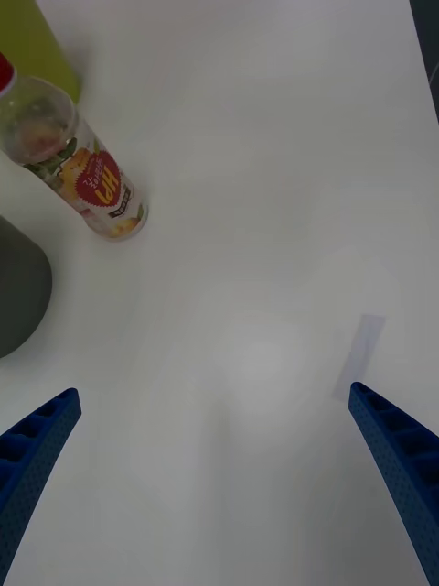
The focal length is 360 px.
How much further away from here is pixel (181, 11) than the gray bin located at (20, 294)? I need it in m. Return JSON.

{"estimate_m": 0.136}

From the camera, how far is the green bin located at (41, 51)? I need it in m. Return JSON.

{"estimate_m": 0.411}

Seen from the camera, which is farther off, pixel (90, 285) or the plastic bottle located at (79, 165)? Return JSON.

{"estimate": "pixel (90, 285)"}

Give me the depth of pixel (137, 307). I need it in m. Return JSON.

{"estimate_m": 0.374}

From where this photo was taken, how far away is pixel (194, 333)? I need it in m. Return JSON.

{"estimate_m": 0.353}

Can you tell if pixel (42, 369) is more than 0.18 metres away from the camera? Return JSON.

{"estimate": true}

how far pixel (181, 11) from the gray bin located at (20, 294)
I need it in m. Return JSON.

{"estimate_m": 0.436}

